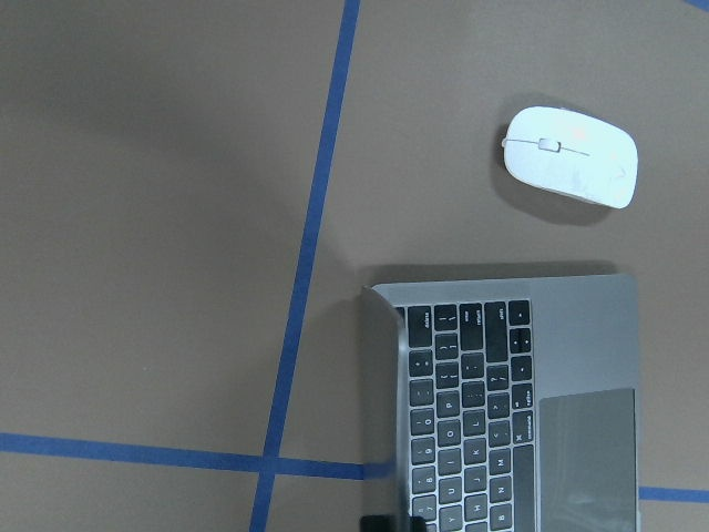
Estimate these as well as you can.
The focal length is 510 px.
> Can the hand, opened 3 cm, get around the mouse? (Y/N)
N.
